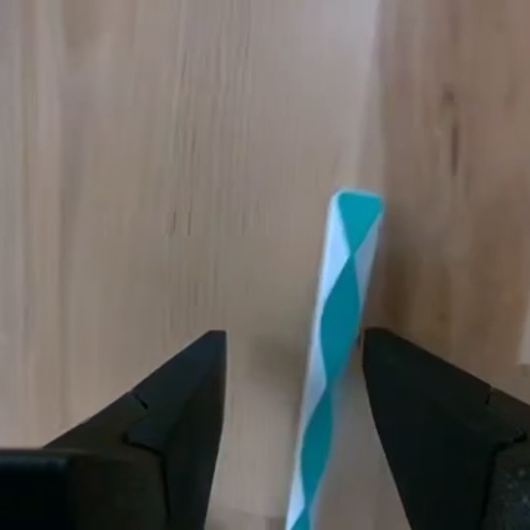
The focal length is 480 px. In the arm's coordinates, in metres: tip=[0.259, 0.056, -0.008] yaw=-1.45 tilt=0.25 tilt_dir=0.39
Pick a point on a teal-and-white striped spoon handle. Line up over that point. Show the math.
Teal-and-white striped spoon handle: pixel (336, 331)
Where the gripper would land: (302, 352)
Error right in the picture ≈ 0.007 m
Error up in the picture ≈ 0.006 m
Picture right, in the arm's axes = (cos(yaw), sin(yaw)) = (cos(-1.45), sin(-1.45)) = (0.121, -0.993)
Picture up, in the arm's axes = (-sin(yaw), cos(yaw)) = (0.993, 0.121)
Move = error right × picture right + error up × picture up = 0.007 × (0.121, -0.993) + 0.006 × (0.993, 0.121) = (0.007, -0.006) m
New position = tip + move = (0.259, 0.056) + (0.007, -0.006) = (0.266, 0.050) m
Distance to move = √(0.007² + (-0.006)²) = 0.009 m
Already lined up (within 0.02 m)? 0.009 < 0.02, so yes
